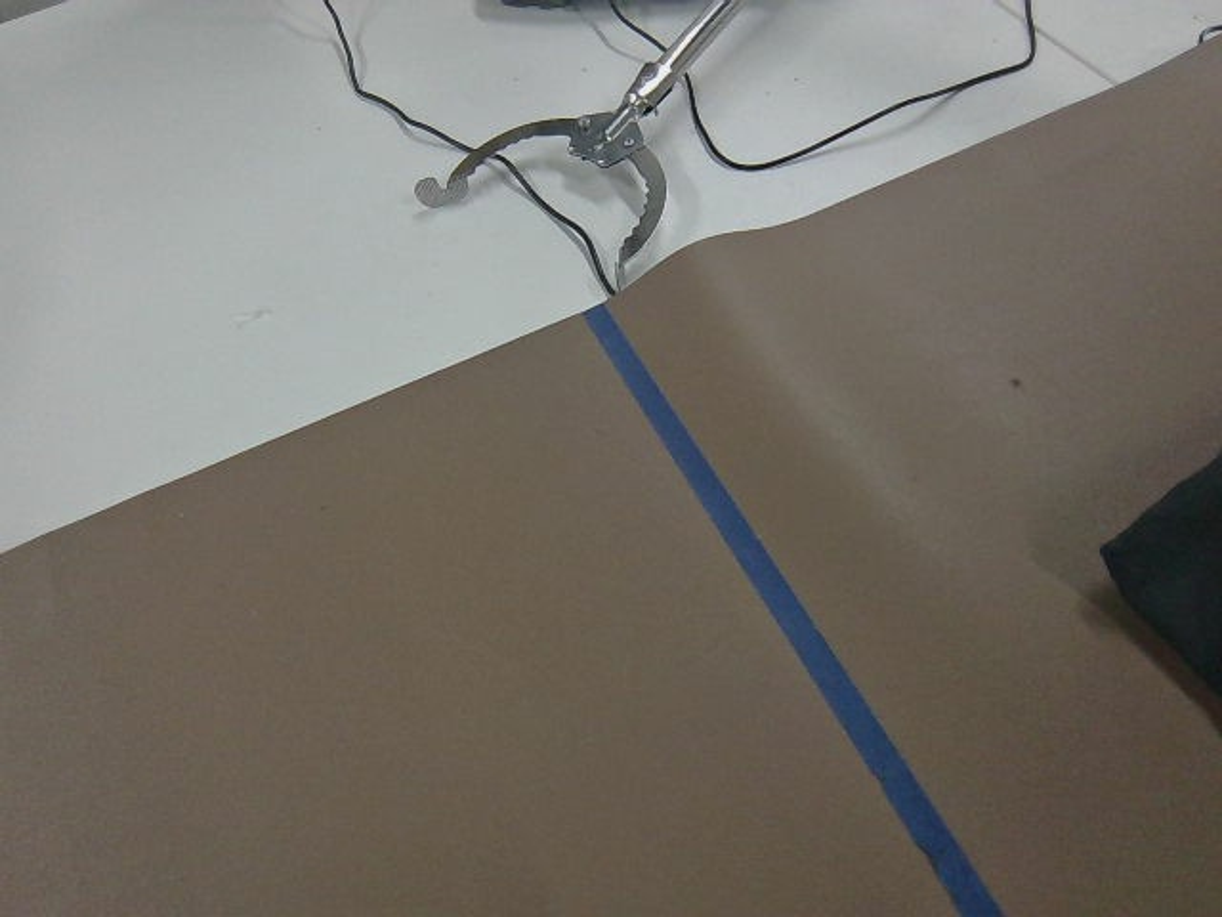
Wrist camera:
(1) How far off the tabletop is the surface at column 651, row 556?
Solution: 0.0 cm.
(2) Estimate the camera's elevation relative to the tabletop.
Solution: 27.4 cm.
